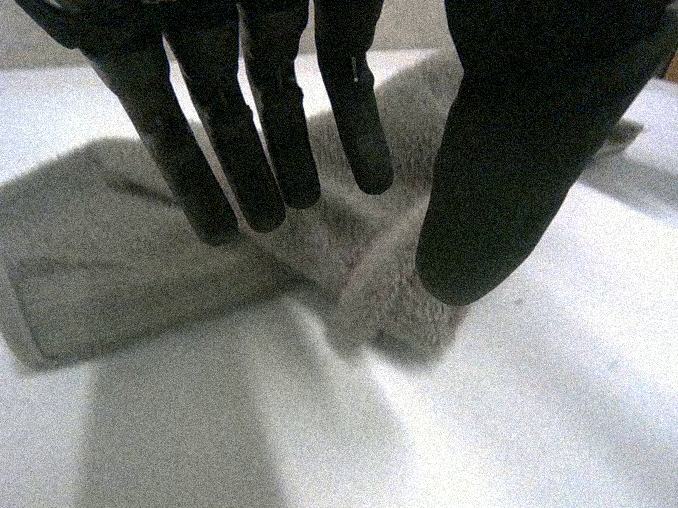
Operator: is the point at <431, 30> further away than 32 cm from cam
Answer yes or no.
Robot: Yes.
